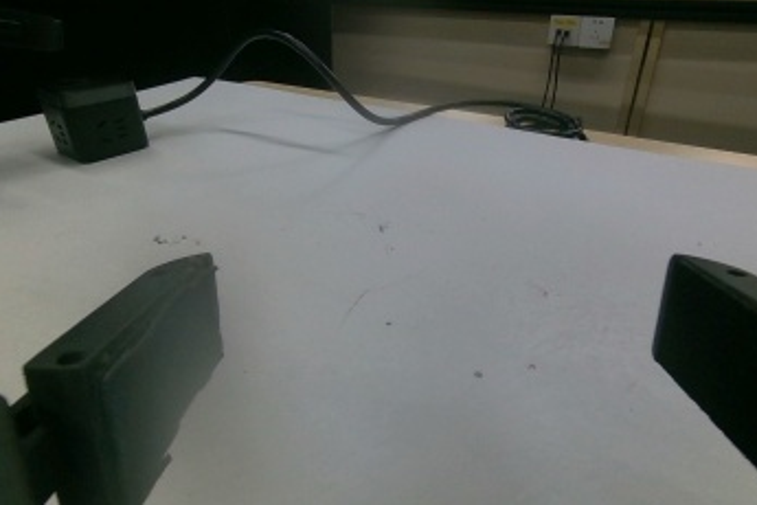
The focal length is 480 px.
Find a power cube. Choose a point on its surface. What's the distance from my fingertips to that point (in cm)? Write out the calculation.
Where the fingertips would meet: pixel (429, 268), depth ≈ 11.2 cm
Power cube: pixel (93, 119), depth ≈ 37.6 cm
Forward = object depth − fingertip depth = 37.6 − 11.2 = 26.4 cm
Right of the fingertips ≈ -24.6 cm
Down from the fingertips ≈ -10.3 cm
Total distance = √(forward² + right² + down²) = √(26.4² + (-24.6)² + (-10.3)²) = 37.5 cm
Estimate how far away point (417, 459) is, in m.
0.15
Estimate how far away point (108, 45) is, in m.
0.91
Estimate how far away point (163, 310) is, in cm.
7.1
